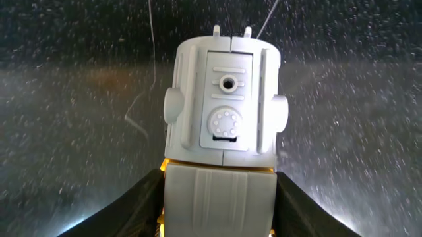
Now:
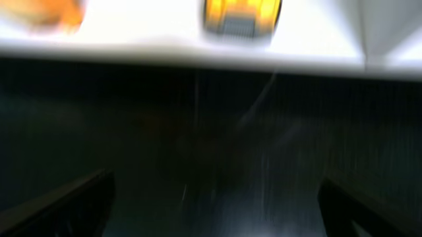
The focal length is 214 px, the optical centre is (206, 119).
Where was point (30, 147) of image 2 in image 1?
out of view
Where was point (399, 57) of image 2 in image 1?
out of view
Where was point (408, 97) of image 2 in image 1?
out of view
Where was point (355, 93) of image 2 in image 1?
out of view
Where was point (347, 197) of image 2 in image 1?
on the gripper
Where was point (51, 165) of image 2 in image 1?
out of view
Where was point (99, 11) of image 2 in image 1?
out of view
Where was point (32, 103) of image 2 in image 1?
out of view
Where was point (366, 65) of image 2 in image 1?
out of view
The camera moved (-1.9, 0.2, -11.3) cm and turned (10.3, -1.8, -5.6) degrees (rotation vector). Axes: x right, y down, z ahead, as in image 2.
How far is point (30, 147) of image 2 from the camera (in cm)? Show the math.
Same point in image 1: out of view, so can't triangulate
Depth ≈ 27.7 cm
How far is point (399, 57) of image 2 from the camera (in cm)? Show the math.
Same point in image 1: out of view, so can't triangulate
Depth ≈ 17.7 cm
